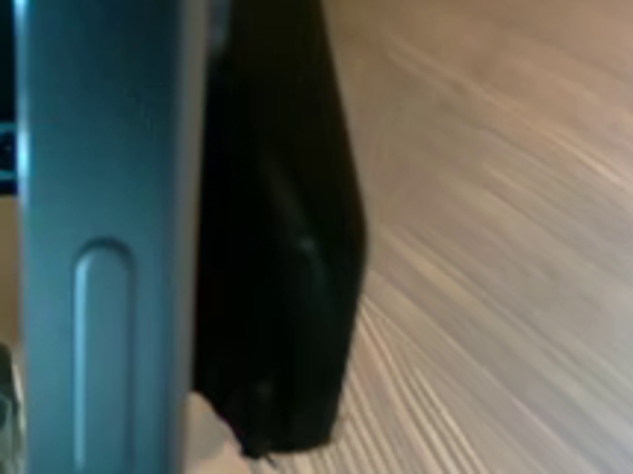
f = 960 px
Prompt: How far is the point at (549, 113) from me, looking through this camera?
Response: Its depth is about 0.535 m.

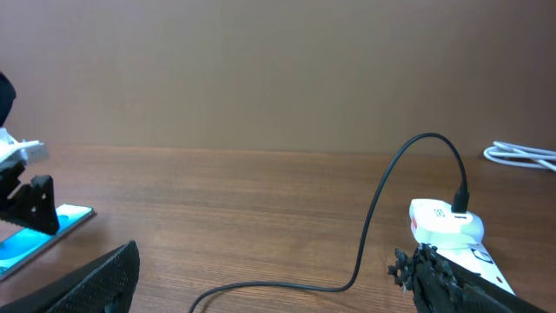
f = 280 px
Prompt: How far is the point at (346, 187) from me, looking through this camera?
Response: Its depth is about 0.485 m.

